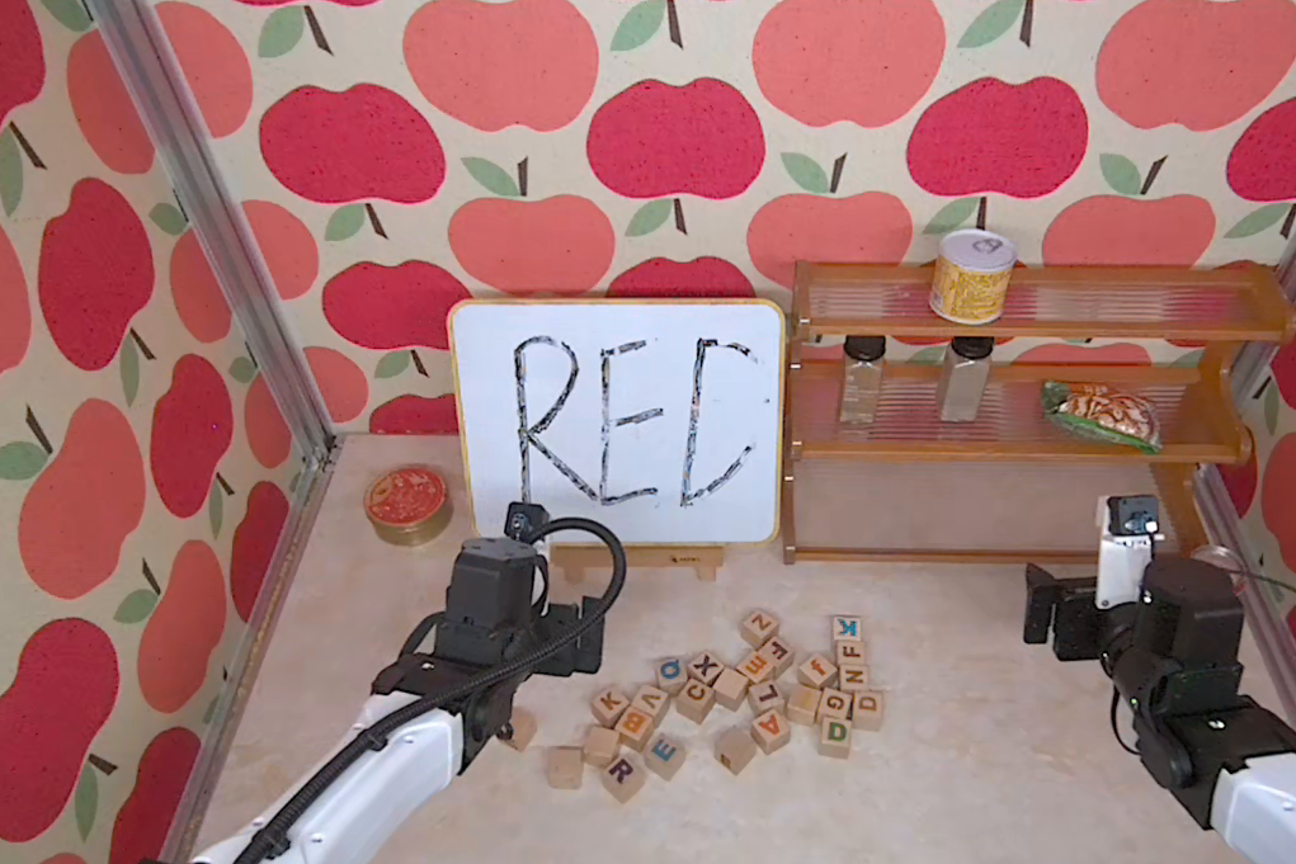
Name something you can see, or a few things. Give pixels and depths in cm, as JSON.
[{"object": "wooden two-tier shelf", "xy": [1089, 421], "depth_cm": 97.2}, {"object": "yellow white-lidded can", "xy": [965, 293], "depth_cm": 90.3}, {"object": "green snack packet", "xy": [1126, 418], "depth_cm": 96.2}]
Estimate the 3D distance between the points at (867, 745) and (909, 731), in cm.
5.1
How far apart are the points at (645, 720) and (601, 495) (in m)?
0.252
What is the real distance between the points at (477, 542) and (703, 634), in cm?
38.9
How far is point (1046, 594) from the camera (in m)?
0.773
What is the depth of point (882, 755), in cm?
94.6
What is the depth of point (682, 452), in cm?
100.5
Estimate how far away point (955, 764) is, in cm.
94.4
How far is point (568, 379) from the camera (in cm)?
97.3
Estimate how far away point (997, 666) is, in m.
1.013
